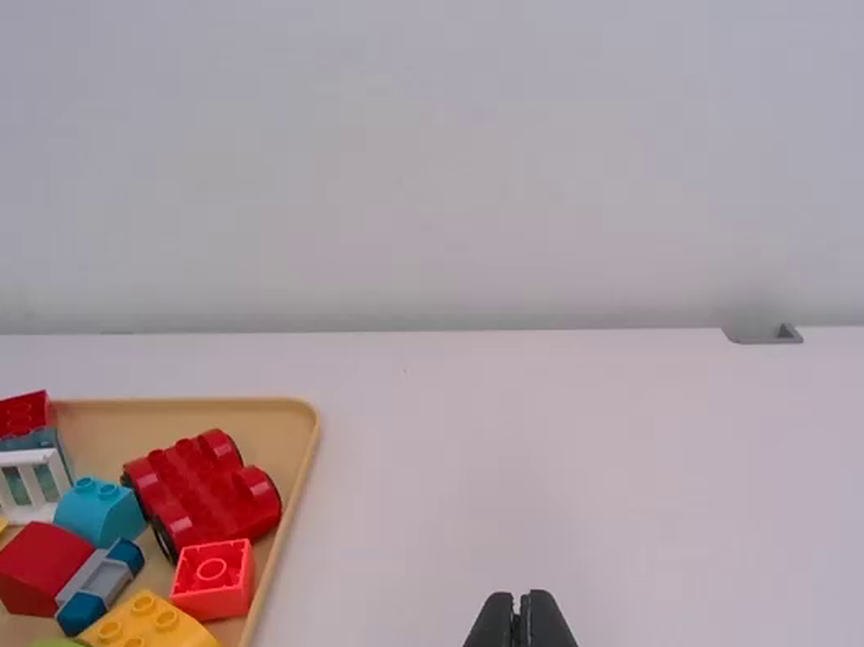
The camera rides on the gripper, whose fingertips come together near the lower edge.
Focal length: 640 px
[INFO] the red block at (40, 560) lateral position vs fingertips (centimetres): 22.6 to the left
[INFO] fingertip approach distance the red block at (40, 560) (centimetres): 16.8
